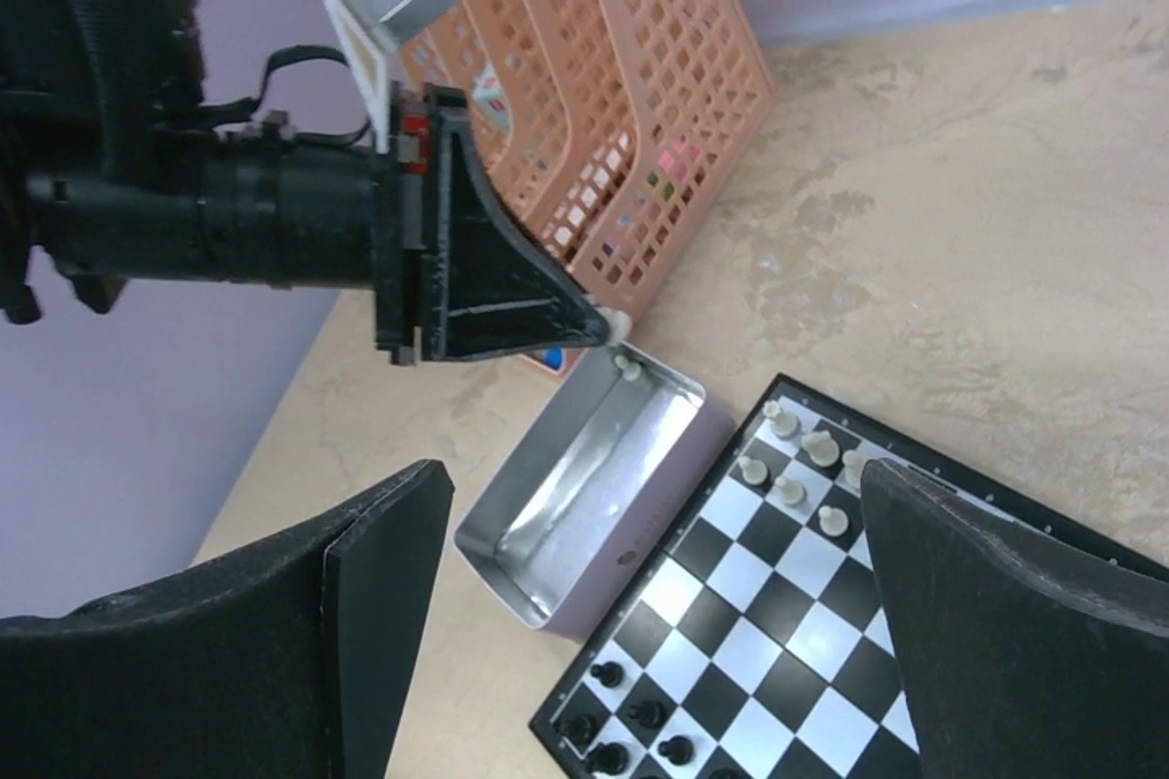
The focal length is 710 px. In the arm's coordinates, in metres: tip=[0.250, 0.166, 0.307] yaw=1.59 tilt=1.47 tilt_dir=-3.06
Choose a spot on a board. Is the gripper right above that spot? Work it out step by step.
Board: at (741, 636)
Going straight down, the gripper lands at: (921, 690)
Gap right in the picture ≈ -0.092 m
Gap up in the picture ≈ 0.034 m
Picture right, in the arm's axes = (cos(yaw), sin(yaw)) = (cos(1.59), sin(1.59)) = (-0.019, 1.000)
Picture up, in the arm's axes = (-sin(yaw), cos(yaw)) = (-1.000, -0.019)
Move = gap right × picture right + gap up × picture up = -0.092 × (-0.019, 1.000) + 0.034 × (-1.000, -0.019) = (-0.032, -0.093) m
Goal = tip + move = (0.250, 0.166) + (-0.032, -0.093) = (0.218, 0.073) m
Length of the move = √((-0.032)² + (-0.093)²) = 0.098 m
Lined up (within 0.02 m)? 0.098 ≥ 0.02, so no
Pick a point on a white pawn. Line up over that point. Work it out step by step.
White pawn: at (783, 421)
Going straight down, the gripper lands at: (921, 690)
Gap right in the picture ≈ -0.050 m
Gap up in the picture ≈ 0.161 m
Picture right, in the arm's axes = (cos(yaw), sin(yaw)) = (cos(1.59), sin(1.59)) = (-0.019, 1.000)
Picture up, in the arm's axes = (-sin(yaw), cos(yaw)) = (-1.000, -0.019)
Move = gap right × picture right + gap up × picture up = -0.050 × (-0.019, 1.000) + 0.161 × (-1.000, -0.019) = (-0.160, -0.053) m
Goal = tip + move = (0.250, 0.166) + (-0.160, -0.053) = (0.090, 0.113) m
Length of the move = √((-0.160)² + (-0.053)²) = 0.169 m
Lined up to begin with (within 0.02 m)? 0.169 ≥ 0.02, so no
